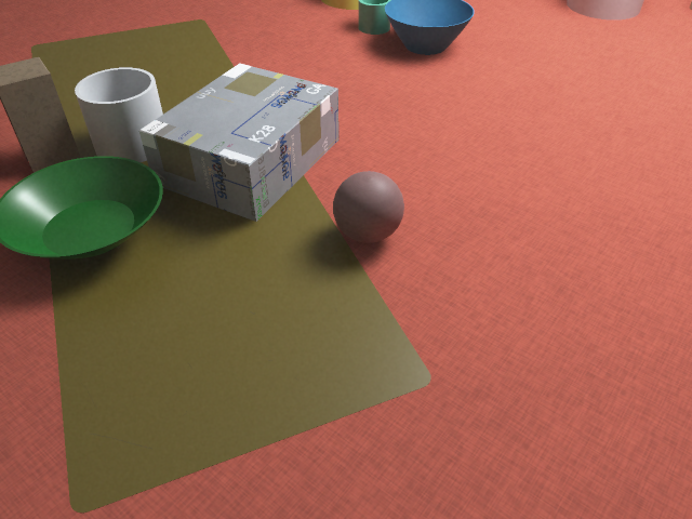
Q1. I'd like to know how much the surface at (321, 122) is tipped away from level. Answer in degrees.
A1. 90

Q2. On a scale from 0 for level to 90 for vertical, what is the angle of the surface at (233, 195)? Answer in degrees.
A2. 90

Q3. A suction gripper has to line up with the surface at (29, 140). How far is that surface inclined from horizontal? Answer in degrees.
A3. 90

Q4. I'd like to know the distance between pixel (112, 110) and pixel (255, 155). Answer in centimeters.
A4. 14.1

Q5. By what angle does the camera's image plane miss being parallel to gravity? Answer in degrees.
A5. 43

